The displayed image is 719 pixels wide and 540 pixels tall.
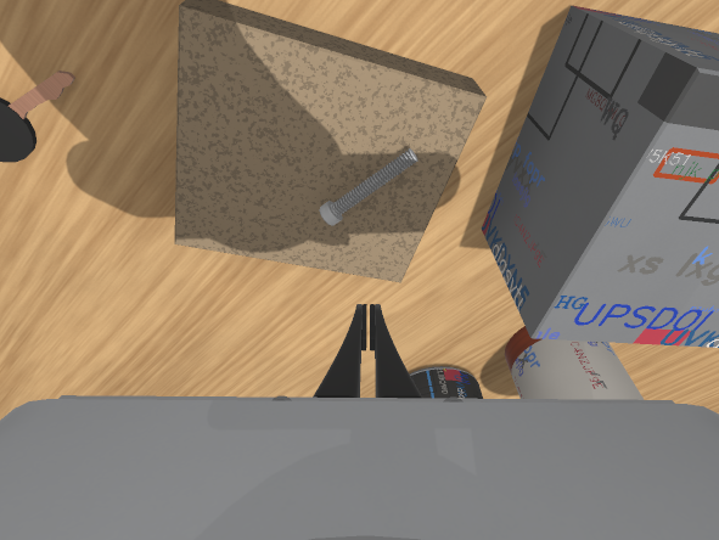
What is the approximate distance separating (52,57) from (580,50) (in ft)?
0.613

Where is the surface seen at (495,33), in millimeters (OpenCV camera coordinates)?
(51, -88, 163)

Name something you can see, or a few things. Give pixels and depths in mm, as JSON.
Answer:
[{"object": "key", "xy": [12, 121], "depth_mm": 172}, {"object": "bolt", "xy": [366, 187], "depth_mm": 171}, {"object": "box", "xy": [308, 141], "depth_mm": 164}]

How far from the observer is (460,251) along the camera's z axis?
0.762 ft

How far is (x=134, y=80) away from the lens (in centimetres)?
16.7

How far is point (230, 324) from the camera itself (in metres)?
0.259

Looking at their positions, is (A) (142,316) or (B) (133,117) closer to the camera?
(B) (133,117)

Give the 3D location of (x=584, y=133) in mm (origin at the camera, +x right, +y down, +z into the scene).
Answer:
(75, -46, 144)

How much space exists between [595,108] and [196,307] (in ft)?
0.695

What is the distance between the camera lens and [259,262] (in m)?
0.229

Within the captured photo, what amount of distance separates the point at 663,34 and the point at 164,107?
178 mm

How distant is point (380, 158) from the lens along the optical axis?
0.170 m

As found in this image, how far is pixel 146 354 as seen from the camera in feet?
0.892

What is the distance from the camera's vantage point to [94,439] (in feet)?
0.246

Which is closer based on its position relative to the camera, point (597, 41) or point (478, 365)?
point (597, 41)

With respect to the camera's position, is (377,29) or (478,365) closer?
(377,29)

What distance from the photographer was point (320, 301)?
0.822 feet

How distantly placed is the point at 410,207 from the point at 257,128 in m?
0.069
